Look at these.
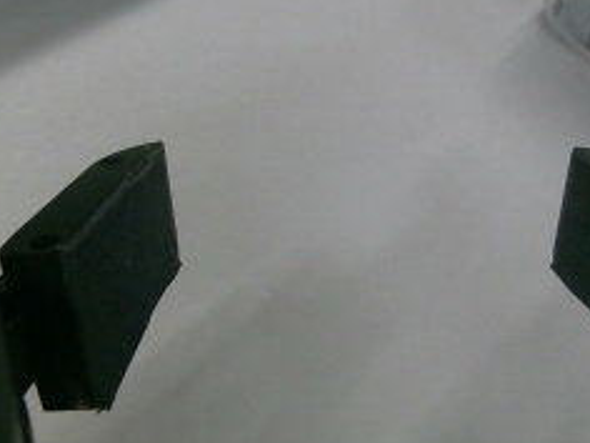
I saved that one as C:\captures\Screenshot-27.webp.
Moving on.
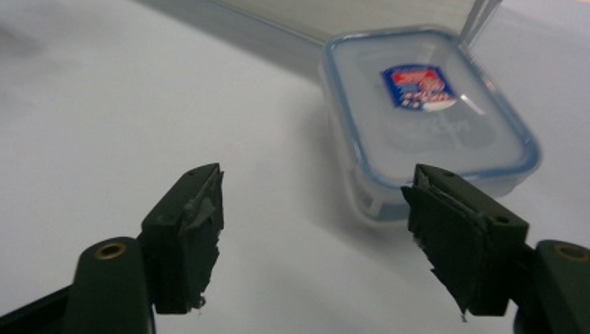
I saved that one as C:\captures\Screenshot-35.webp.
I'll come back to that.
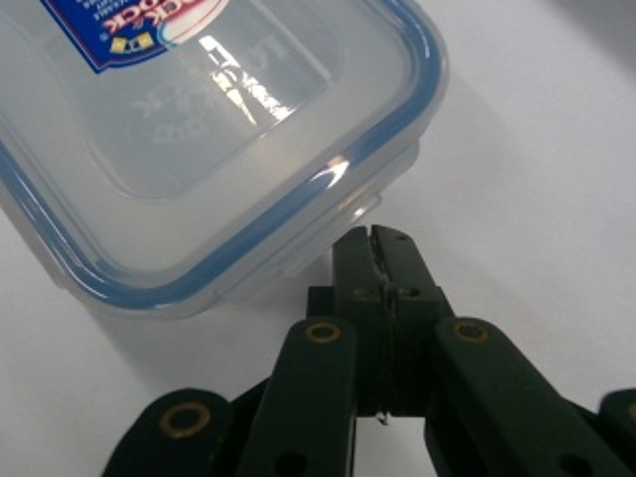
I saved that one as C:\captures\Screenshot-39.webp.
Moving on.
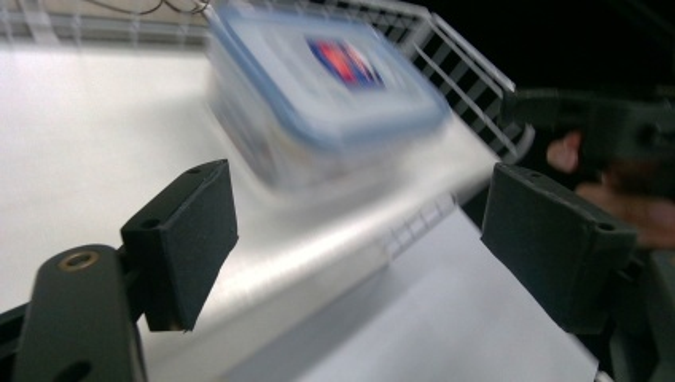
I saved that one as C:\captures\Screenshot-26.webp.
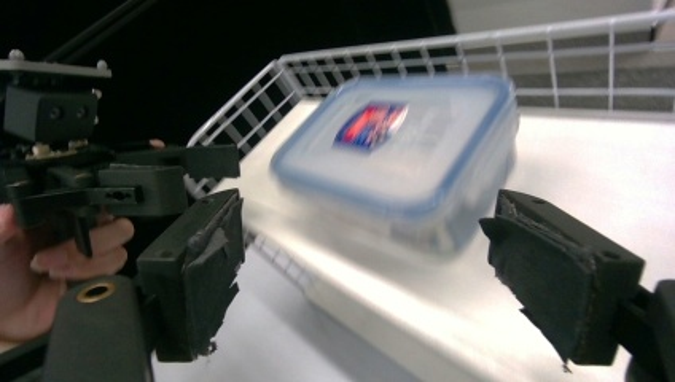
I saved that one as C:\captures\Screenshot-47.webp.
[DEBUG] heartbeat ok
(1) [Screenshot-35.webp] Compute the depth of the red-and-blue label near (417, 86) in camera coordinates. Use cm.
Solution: 18.0 centimetres.
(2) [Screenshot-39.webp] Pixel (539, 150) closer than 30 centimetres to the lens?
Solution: Yes.
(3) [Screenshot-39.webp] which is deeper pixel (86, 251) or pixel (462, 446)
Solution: Pixel (86, 251).
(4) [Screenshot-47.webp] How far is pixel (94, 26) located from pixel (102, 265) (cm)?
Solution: 69.0 centimetres.
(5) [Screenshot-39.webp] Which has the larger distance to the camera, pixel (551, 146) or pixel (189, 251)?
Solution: Pixel (551, 146).
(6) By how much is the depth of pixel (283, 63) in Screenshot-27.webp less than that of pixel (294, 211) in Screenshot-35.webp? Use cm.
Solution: 2.8 centimetres.
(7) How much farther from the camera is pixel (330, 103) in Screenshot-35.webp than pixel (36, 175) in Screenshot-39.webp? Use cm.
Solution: 6.8 centimetres.
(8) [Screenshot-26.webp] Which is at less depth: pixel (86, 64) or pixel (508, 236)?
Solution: Pixel (508, 236).
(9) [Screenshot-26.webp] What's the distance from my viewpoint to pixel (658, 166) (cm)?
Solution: 22.5 centimetres.
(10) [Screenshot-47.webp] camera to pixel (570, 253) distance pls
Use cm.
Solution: 6.9 centimetres.
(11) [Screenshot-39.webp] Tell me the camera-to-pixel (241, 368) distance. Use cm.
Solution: 12.7 centimetres.
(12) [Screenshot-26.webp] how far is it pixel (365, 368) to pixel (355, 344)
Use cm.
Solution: 2.5 centimetres.
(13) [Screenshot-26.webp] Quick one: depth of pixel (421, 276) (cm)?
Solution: 47.8 centimetres.
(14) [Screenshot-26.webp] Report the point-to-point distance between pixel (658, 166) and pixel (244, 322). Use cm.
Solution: 34.3 centimetres.
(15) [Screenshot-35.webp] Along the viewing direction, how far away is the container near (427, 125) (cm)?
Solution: 16.5 centimetres.
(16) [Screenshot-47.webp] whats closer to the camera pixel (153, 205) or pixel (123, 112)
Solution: Pixel (153, 205).
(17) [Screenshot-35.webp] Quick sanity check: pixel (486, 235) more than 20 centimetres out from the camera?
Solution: No.
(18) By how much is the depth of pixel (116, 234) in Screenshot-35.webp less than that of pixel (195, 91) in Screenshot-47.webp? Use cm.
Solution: 65.4 centimetres.
